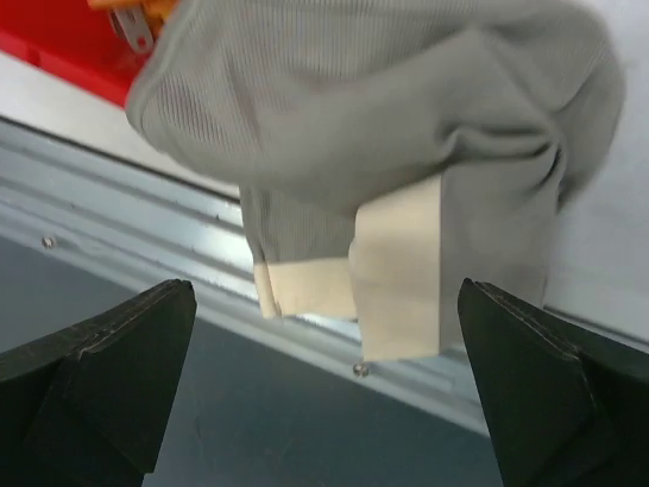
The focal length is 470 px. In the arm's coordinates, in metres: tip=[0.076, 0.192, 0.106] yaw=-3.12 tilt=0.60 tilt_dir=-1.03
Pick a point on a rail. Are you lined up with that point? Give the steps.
Rail: at (92, 216)
Going straight down, the gripper lands at: (359, 230)
Gap right in the picture ≈ -0.202 m
Gap up in the picture ≈ -0.036 m, ignoring height (the point only appears above the landing spot because of the viewpoint)
Picture right, in the arm's axes = (cos(yaw), sin(yaw)) = (cos(-3.12), sin(-3.12)) = (-1.000, -0.022)
Picture up, in the arm's axes = (-sin(yaw), cos(yaw)) = (0.022, -1.000)
Move = gap right × picture right + gap up × picture up = -0.202 × (-1.000, -0.022) + (-0.036) × (0.022, -1.000) = (0.201, 0.040) m
New position = tip + move = (0.076, 0.192) + (0.201, 0.040) = (0.277, 0.232) m
Length of the move = √(0.201² + 0.040²) = 0.205 m
Lined up (within 0.02 m)? 0.205 ≥ 0.02, so no
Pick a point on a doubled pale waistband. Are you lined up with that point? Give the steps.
Doubled pale waistband: at (395, 264)
Going straight down, the gripper lands at: (359, 230)
Gap right in the picture ≈ 0.016 m
Gap up in the picture ≈ -0.013 m
Picture right, in the arm's axes = (cos(yaw), sin(yaw)) = (cos(-3.12), sin(-3.12)) = (-1.000, -0.022)
Picture up, in the arm's axes = (-sin(yaw), cos(yaw)) = (0.022, -1.000)
Move = gap right × picture right + gap up × picture up = 0.016 × (-1.000, -0.022) + (-0.013) × (0.022, -1.000) = (-0.016, 0.013) m
New position = tip + move = (0.076, 0.192) + (-0.016, 0.013) = (0.060, 0.205) m
Length of the move = √((-0.016)² + 0.013²) = 0.021 m
Lined up (within 0.02 m)? 0.021 ≥ 0.02, so no
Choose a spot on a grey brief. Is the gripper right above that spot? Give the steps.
Grey brief: at (365, 121)
Going straight down, the gripper lands at: (359, 230)
Gap right in the picture ≈ 0.004 m
Gap up in the picture ≈ 0.046 m
Picture right, in the arm's axes = (cos(yaw), sin(yaw)) = (cos(-3.12), sin(-3.12)) = (-1.000, -0.022)
Picture up, in the arm's axes = (-sin(yaw), cos(yaw)) = (0.022, -1.000)
Move = gap right × picture right + gap up × picture up = 0.004 × (-1.000, -0.022) + 0.046 × (0.022, -1.000) = (-0.003, -0.046) m
New position = tip + move = (0.076, 0.192) + (-0.003, -0.046) = (0.073, 0.146) m
Length of the move = √((-0.003)² + (-0.046)²) = 0.046 m
Lined up (within 0.02 m)? 0.046 ≥ 0.02, so no
